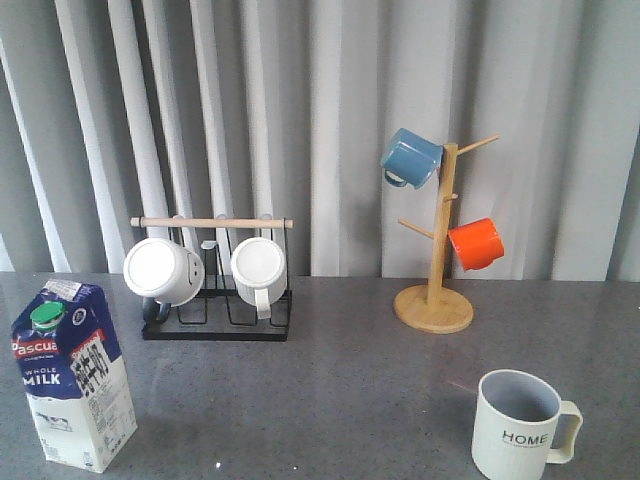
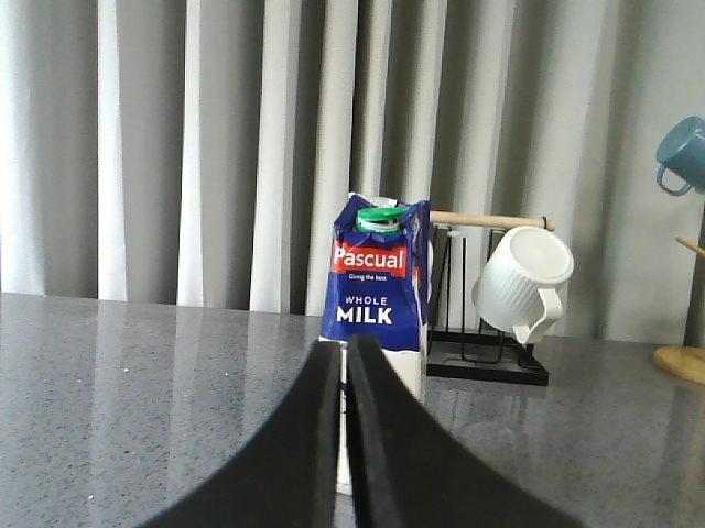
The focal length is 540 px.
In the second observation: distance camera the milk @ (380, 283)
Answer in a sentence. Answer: The milk @ (380, 283) appears at a camera distance of 35.2cm.
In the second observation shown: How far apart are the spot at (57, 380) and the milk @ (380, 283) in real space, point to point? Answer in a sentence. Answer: Going straight from the spot at (57, 380) to the milk @ (380, 283) covers 36.1cm.
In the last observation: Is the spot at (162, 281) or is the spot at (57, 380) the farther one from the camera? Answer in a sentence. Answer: Depth comparison of the spot at (162, 281) and the spot at (57, 380): the farther is the spot at (162, 281).
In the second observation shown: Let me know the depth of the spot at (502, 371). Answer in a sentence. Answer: The distance between the camera and the spot at (502, 371) comes out to 59.1cm.
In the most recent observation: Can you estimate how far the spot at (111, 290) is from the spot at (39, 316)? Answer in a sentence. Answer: From the spot at (39, 316) to the spot at (111, 290) it is 10.9cm.
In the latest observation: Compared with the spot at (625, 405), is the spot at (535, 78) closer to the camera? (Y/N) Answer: N
